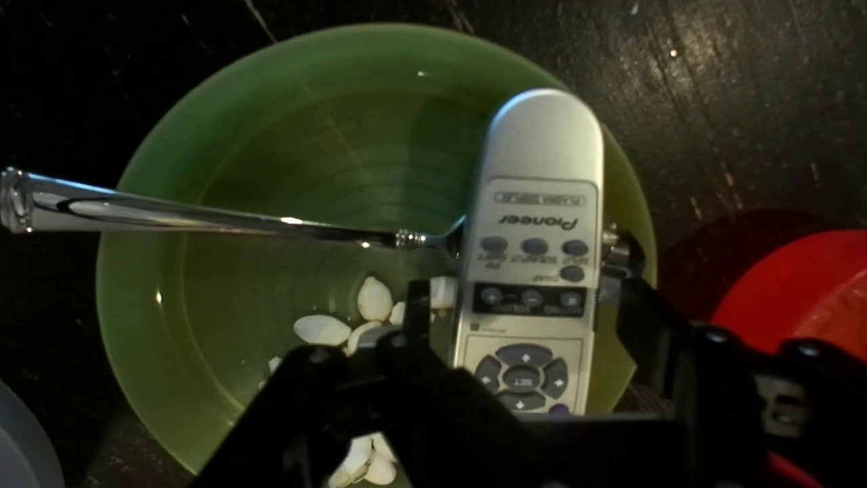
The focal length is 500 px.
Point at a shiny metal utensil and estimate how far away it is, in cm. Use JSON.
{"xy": [46, 204], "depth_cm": 13.9}
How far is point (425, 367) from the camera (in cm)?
10.8
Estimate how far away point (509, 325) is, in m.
0.15
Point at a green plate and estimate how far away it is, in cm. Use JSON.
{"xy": [326, 134], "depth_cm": 16.6}
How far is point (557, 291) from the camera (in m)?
0.15
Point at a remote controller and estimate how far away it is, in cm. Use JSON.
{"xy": [528, 283], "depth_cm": 14.7}
